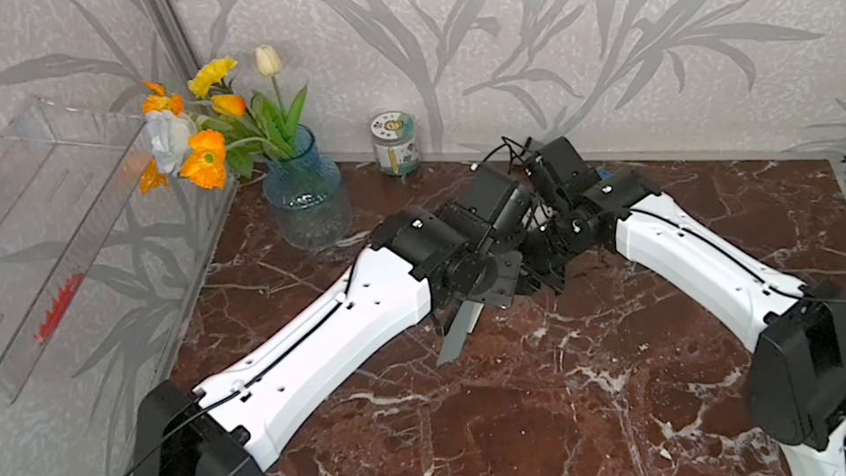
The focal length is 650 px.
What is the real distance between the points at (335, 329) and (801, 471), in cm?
43.9
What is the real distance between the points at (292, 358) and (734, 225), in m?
0.869
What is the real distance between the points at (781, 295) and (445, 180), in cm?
75.8
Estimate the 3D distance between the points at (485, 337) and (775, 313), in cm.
53.0
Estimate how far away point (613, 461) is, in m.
0.875
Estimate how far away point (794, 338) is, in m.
0.524
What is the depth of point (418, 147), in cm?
121.2
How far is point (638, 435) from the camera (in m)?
0.898
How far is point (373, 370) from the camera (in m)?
0.953
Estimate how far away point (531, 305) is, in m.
1.031
